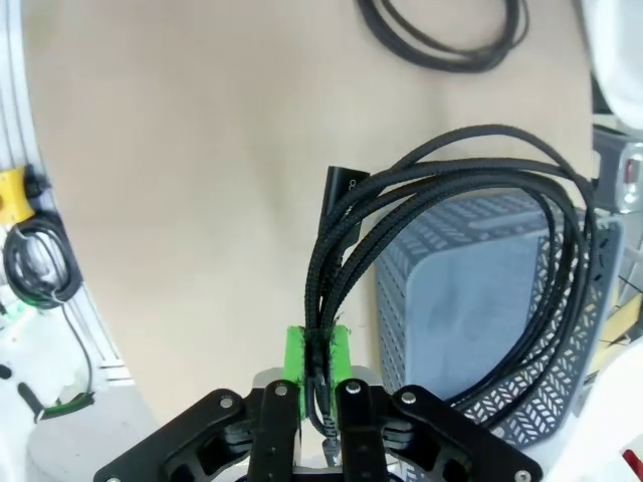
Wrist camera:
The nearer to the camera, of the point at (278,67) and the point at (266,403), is the point at (266,403).
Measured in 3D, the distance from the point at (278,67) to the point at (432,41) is 14.1 cm.
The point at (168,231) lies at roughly 32.2 cm from the camera.
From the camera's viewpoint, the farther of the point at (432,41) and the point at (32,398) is the point at (32,398).
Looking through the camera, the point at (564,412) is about 34.0 cm away.
